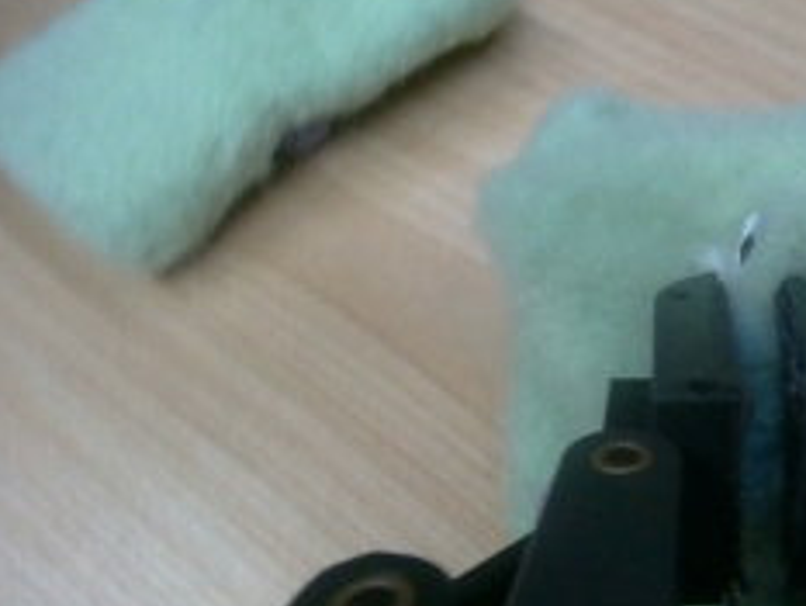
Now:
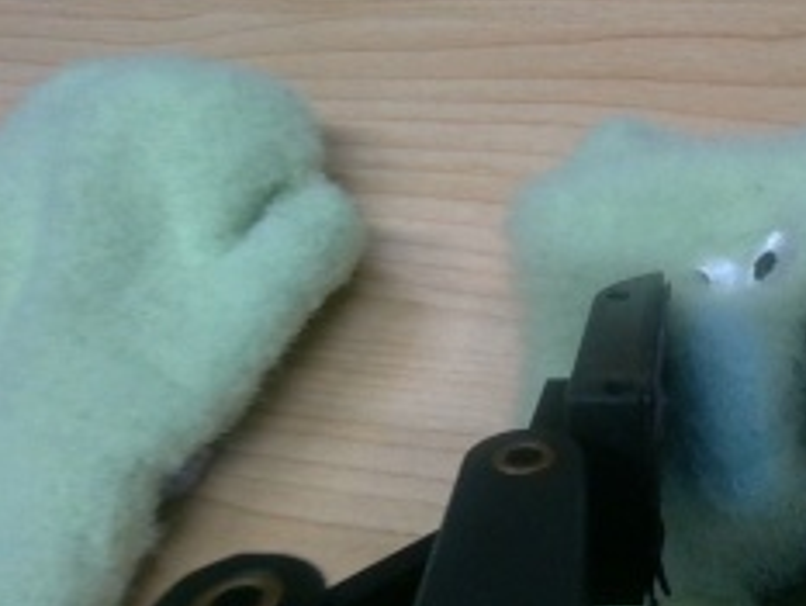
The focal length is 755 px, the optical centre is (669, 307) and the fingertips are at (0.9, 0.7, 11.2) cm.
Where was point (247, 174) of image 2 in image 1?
out of view
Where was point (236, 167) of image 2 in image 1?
out of view
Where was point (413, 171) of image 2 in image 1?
out of view
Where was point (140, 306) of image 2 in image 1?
out of view
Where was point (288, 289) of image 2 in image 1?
[434, 16]
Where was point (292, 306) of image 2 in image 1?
[432, 31]
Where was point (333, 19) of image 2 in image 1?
out of view
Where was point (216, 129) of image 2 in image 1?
out of view
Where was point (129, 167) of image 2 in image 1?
out of view
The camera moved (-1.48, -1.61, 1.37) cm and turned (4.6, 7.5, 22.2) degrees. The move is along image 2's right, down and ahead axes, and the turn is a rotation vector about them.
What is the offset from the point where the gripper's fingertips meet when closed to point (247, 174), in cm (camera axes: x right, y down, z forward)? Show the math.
Match in image 1: out of view, so can't triangulate
Depth by eye ≈ 12.8 cm
Right of the camera = (x - centre x) * depth / focal length = (247 - 669) * 12.8 / 755 = -7.2 cm
Down from the camera = (y - centre y) * depth / focal length = (174 - 307) * 12.8 / 755 = -2.3 cm
From the fingertips = (right, down, depth) - fingertips = (-7.2, -2.3, 12.8) - (0.9, 0.7, 11.2) = (-8.1, -3.0, 1.6) cm
Is that point where the fingertips would close? no
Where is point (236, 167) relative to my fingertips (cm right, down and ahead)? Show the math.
Match in image 1: out of view, so can't triangulate
Depth by eye ≈ 12.8 cm
Right of the camera = (x - centre x) * depth / focal length = (236 - 669) * 12.8 / 755 = -7.3 cm
Down from the camera = (y - centre y) * depth / focal length = (167 - 307) * 12.8 / 755 = -2.4 cm
From the fingertips = (right, down, depth) - fingertips = (-7.3, -2.4, 12.8) - (0.9, 0.7, 11.2) = (-8.2, -3.1, 1.6) cm
Is that point where the fingertips would close? no
